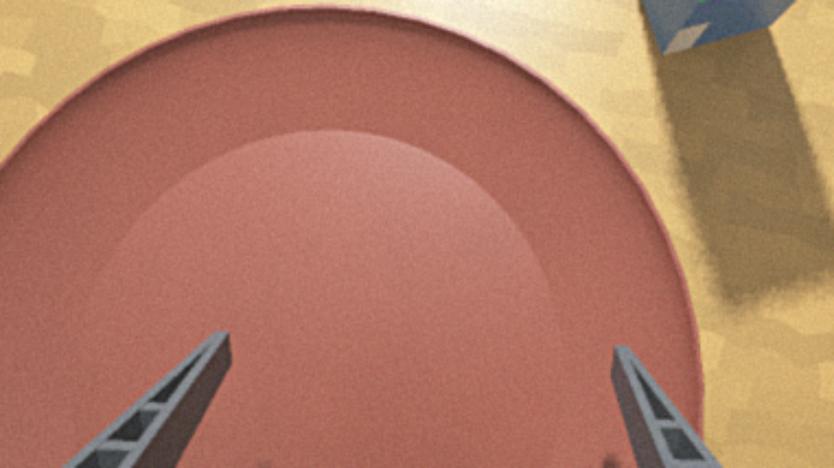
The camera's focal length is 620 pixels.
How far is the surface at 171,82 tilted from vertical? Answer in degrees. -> 62 degrees.
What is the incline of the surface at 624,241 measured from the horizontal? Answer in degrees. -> 28 degrees.
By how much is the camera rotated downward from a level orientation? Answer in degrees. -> 80 degrees.
